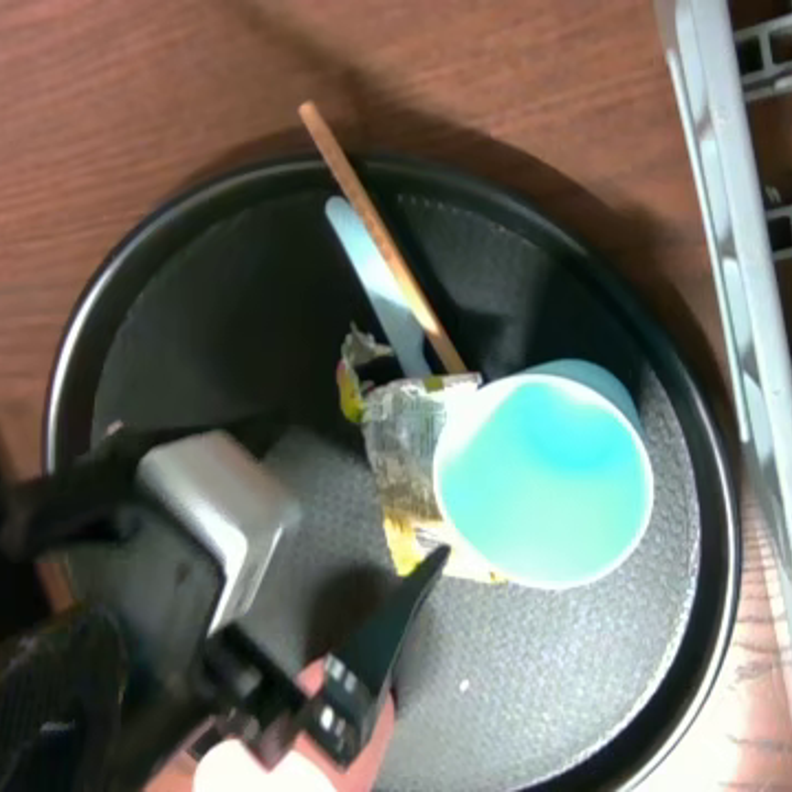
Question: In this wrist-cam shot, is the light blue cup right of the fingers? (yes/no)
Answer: Yes.

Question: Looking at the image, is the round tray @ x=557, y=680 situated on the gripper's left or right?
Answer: Right.

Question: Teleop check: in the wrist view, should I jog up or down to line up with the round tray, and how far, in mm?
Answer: 207 millimetres down.

